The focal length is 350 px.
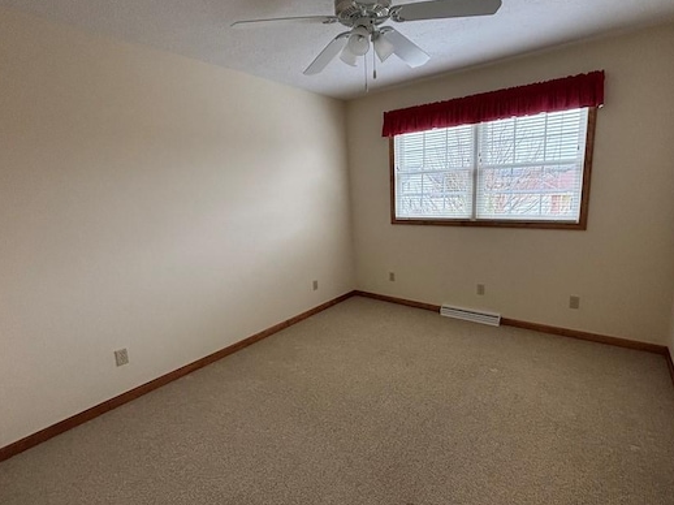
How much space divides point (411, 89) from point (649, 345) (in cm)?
307

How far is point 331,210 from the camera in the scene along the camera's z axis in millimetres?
3981

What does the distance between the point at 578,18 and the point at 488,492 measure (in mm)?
2752

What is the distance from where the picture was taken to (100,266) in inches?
90.9

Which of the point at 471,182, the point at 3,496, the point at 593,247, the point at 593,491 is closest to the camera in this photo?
the point at 593,491

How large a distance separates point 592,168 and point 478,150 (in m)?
0.95

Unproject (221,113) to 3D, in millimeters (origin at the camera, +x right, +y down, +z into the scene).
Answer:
(-913, -1120, 2857)

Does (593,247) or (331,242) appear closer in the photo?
(593,247)

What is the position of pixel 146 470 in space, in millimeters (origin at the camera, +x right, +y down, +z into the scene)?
(-955, 1104, 1820)

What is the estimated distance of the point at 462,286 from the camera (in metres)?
3.48

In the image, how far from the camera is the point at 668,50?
218 cm

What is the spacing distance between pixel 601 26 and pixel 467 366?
8.28ft

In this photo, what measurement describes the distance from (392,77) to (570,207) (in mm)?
1959

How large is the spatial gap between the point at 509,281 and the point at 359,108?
246cm

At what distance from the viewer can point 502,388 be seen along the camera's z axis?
2.26 m

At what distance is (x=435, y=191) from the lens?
353 cm

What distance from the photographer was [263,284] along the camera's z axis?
3.33 m

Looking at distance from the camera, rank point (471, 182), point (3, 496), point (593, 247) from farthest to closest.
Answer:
point (471, 182) > point (593, 247) > point (3, 496)

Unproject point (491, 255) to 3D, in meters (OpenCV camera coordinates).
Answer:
(1.50, 0.03, 3.23)

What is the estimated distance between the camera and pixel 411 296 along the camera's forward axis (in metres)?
3.91

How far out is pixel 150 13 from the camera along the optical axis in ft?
6.48

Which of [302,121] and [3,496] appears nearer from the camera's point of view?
[3,496]

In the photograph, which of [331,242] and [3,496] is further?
[331,242]
